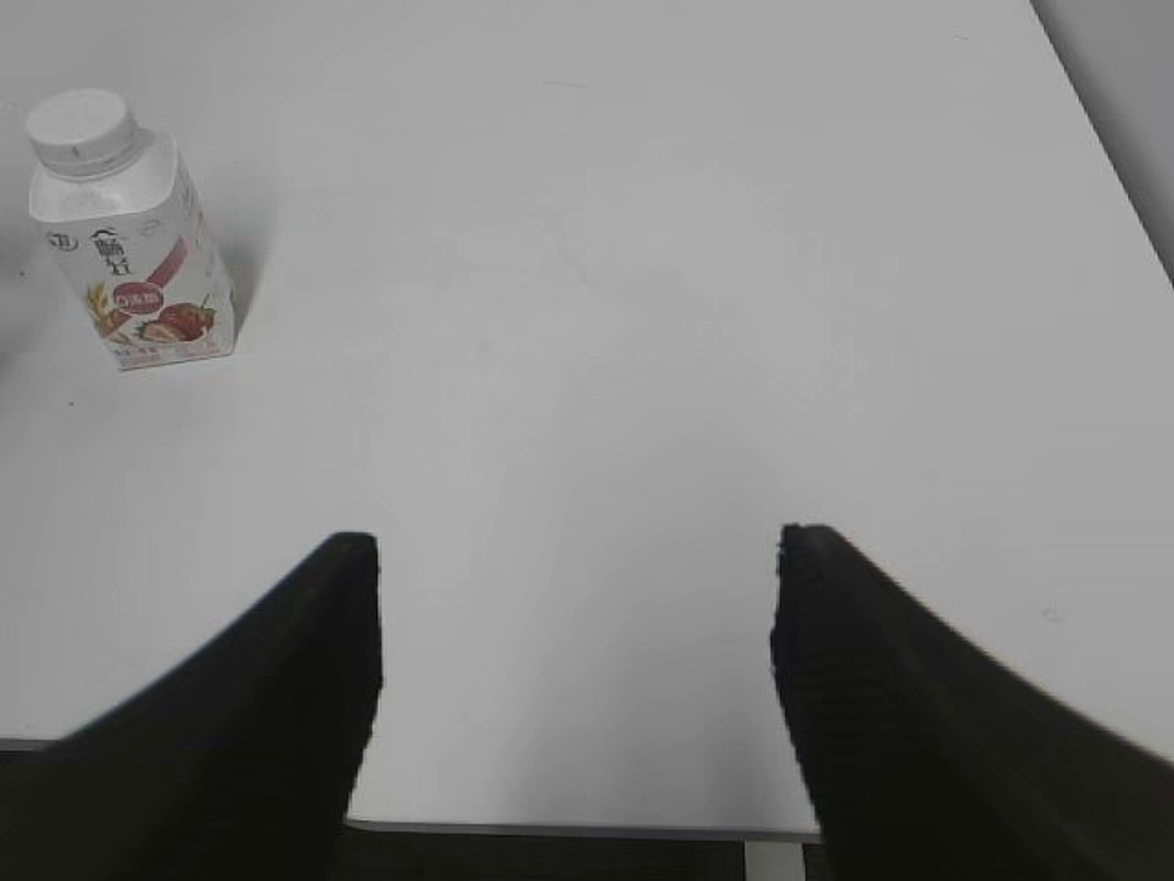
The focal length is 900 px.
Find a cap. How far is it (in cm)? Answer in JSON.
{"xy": [83, 129], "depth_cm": 34.4}
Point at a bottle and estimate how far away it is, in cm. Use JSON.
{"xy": [116, 211], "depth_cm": 35.7}
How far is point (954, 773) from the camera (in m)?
0.070
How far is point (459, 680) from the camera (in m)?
0.349
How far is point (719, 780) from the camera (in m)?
0.331
